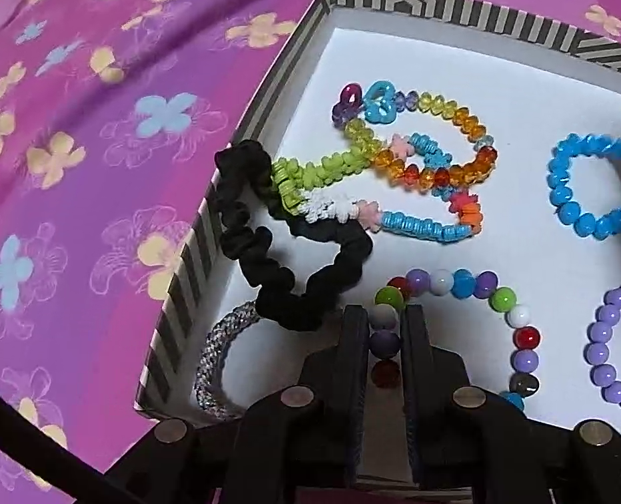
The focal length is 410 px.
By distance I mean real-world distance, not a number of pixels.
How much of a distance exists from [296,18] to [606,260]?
0.230 m

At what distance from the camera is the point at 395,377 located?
0.142 m

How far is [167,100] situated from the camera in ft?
0.702

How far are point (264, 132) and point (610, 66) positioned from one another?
7.90 inches

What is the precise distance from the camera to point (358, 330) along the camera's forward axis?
0.109m

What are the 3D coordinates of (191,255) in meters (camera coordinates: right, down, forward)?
(-0.040, 0.002, 0.134)

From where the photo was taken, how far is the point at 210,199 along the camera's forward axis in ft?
0.461

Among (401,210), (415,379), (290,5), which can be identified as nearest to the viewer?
(415,379)

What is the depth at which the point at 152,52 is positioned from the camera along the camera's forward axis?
222mm

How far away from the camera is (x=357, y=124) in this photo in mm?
167

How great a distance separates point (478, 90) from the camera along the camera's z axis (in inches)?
7.62

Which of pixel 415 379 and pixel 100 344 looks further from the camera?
pixel 100 344

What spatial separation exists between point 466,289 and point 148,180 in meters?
0.156

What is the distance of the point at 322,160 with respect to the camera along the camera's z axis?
0.168 m

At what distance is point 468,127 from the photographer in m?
0.180

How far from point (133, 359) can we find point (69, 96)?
0.167 m

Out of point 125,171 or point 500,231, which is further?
point 125,171

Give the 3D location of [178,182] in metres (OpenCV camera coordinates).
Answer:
(-0.065, -0.032, 0.190)

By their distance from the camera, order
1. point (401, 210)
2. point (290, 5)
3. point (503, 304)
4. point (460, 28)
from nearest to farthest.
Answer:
point (503, 304) < point (401, 210) < point (460, 28) < point (290, 5)

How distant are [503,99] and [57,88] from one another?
10.96 inches

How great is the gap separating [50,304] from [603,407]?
0.249 metres

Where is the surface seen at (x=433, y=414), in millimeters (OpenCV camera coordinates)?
(24, 34, 78)

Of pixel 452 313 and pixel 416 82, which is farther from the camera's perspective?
pixel 416 82
